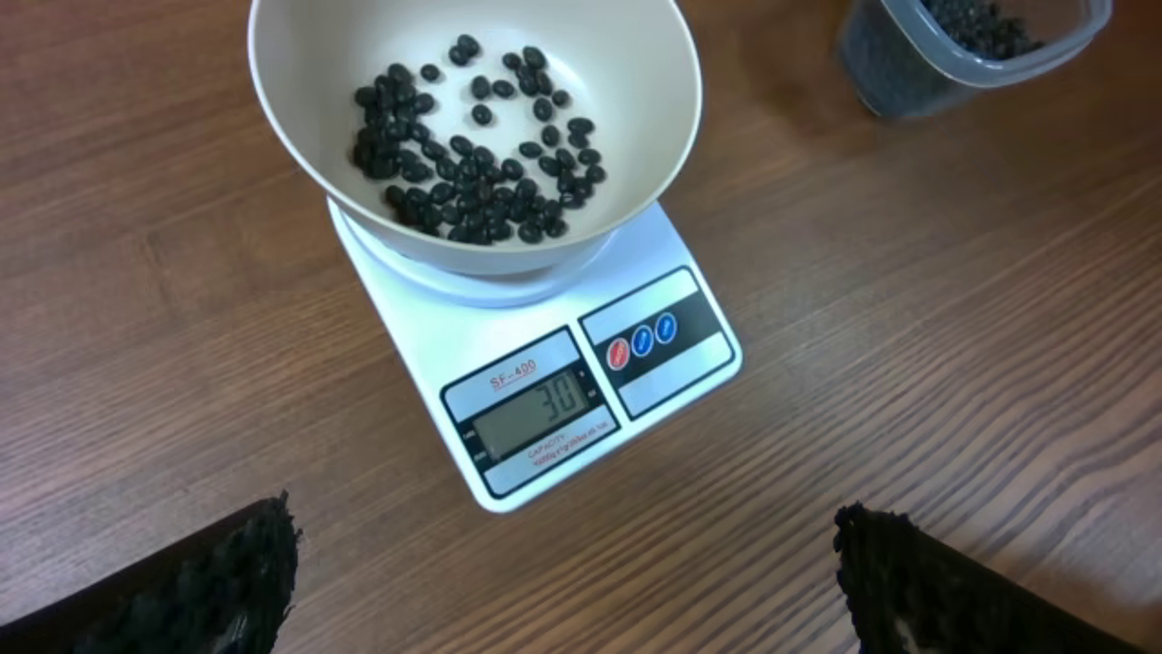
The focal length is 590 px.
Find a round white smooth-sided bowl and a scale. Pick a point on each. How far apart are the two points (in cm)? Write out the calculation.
Round white smooth-sided bowl: pixel (614, 44), depth ≈ 27.6 cm
Scale: pixel (558, 355), depth ≈ 27.6 cm
Gap across the image ≈ 14.8 cm
Depth gap = 27.6 − 27.6 = 0.0 cm
Total distance = √(gap across the image² + depth gap²) = √(14.8² + 0.0²) = 14.8 cm
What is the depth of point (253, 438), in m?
0.258
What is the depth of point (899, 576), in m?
0.084
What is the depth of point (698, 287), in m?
0.303
